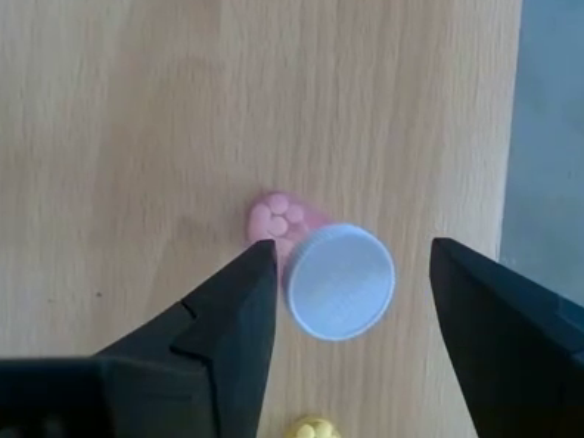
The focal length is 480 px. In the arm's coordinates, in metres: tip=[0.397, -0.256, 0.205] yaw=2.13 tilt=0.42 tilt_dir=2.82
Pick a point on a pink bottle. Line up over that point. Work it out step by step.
Pink bottle: at (338, 277)
Spot straight below the gripper: (361, 256)
Gap right in the image ≈ -0.006 m
Gap up in the image ≈ -0.004 m
Image right, in the arm's axes = (cos(yaw), sin(yaw)) = (cos(2.13), sin(2.13)) = (-0.531, 0.848)
Image up, in the arm's axes = (-sin(yaw), cos(yaw)) = (-0.848, -0.531)
Move = gap right × image right + gap up × image up = -0.006 × (-0.531, 0.848) + (-0.004) × (-0.848, -0.531) = (0.007, -0.003) m
New position = tip + move = (0.397, -0.256) + (0.007, -0.003) = (0.404, -0.259) m
Length of the move = √(0.007² + (-0.003)²) = 0.008 m
Lined up before the move (within 0.02 m)? 0.008 < 0.02, so yes
